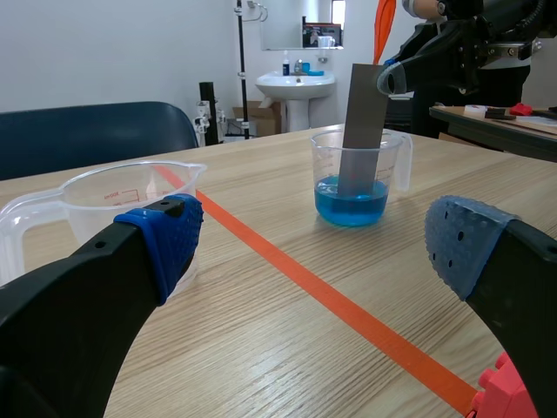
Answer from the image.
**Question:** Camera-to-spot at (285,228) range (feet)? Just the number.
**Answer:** 1.2

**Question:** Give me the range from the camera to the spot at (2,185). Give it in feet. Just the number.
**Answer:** 1.6

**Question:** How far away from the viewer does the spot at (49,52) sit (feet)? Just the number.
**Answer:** 5.8

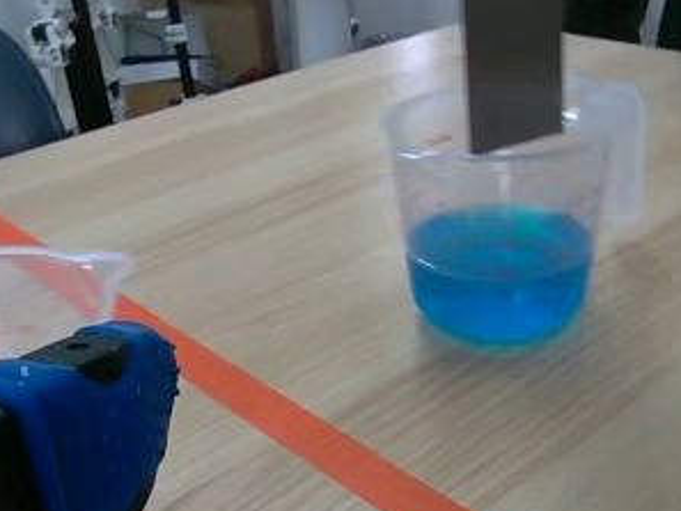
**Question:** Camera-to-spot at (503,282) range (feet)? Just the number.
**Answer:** 1.2

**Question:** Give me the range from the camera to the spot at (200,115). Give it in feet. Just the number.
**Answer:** 2.3

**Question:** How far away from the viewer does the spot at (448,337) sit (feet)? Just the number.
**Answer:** 1.3

